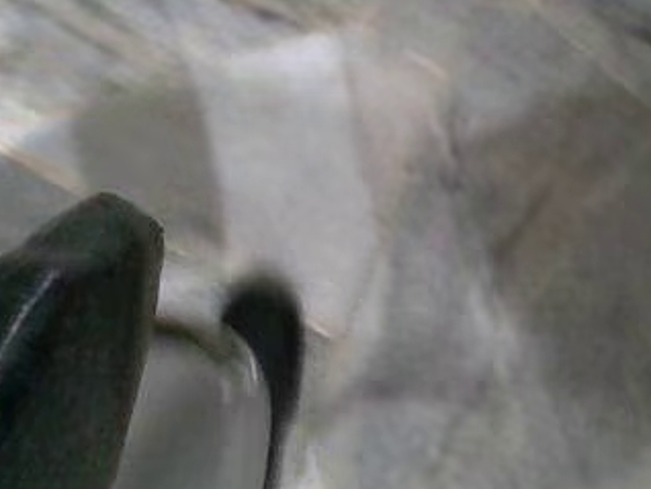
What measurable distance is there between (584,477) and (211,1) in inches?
18.44

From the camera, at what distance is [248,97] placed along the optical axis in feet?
2.111

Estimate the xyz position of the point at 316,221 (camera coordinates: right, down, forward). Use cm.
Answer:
(-0.6, -1.8, 64.4)

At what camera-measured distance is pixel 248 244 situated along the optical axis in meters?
0.646

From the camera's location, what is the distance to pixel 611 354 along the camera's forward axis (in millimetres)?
639

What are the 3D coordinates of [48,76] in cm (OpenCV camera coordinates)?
(-21.4, -13.0, 64.7)

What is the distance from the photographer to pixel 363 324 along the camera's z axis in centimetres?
64.4

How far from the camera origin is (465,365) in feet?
2.108

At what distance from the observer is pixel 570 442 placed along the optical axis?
0.641 meters

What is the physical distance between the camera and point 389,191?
64.2 cm

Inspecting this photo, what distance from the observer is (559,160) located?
63.9cm

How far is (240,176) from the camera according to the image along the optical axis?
2.116 feet

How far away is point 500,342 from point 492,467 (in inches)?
3.78

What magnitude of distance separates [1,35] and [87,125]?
9.7 centimetres

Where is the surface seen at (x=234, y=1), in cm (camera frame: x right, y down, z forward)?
(-7.0, -18.9, 64.2)

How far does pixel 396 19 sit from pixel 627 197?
0.228 metres

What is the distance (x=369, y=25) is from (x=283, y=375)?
0.278 m

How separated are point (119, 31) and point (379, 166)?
227 mm
